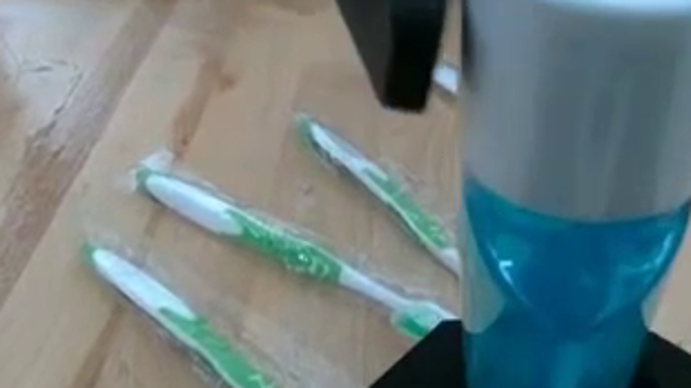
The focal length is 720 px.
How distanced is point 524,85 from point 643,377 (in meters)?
0.050

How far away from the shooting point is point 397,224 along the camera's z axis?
312mm

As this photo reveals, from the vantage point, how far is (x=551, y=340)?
0.063 metres

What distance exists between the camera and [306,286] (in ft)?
0.945

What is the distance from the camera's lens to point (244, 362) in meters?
0.258

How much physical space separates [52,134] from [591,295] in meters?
0.367

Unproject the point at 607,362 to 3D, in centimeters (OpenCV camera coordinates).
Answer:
(2.6, 1.7, 6.8)

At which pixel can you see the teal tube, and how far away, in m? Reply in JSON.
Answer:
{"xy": [578, 297], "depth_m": 0.058}

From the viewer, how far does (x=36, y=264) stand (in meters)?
0.311

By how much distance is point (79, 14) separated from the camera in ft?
1.625

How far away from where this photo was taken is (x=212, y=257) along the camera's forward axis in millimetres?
305

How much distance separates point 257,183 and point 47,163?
4.00 inches

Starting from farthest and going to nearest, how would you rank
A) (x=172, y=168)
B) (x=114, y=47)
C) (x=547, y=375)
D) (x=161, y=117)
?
(x=114, y=47) > (x=161, y=117) > (x=172, y=168) > (x=547, y=375)

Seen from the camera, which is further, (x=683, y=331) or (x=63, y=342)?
(x=63, y=342)

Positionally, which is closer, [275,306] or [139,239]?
[275,306]

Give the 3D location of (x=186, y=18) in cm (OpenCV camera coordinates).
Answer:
(-9.8, -11.0, 48.4)

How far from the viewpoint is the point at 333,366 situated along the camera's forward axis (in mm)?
256

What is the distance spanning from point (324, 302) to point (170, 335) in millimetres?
56
